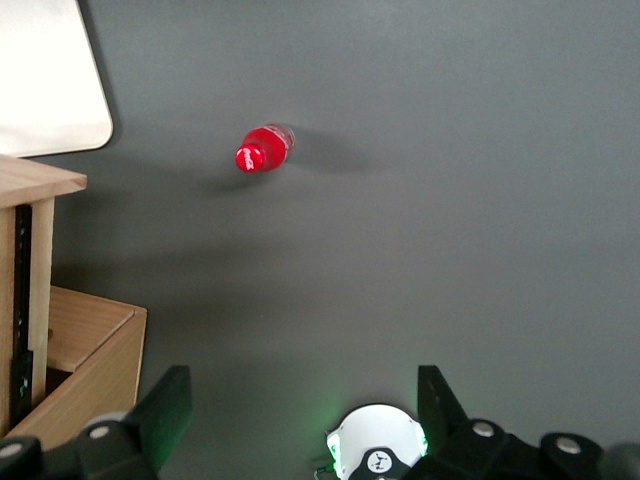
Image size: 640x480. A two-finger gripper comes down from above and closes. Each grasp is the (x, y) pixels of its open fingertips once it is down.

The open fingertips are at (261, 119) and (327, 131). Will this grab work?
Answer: No

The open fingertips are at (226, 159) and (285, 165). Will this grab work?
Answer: Yes

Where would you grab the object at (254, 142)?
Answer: [[246, 129], [276, 175]]

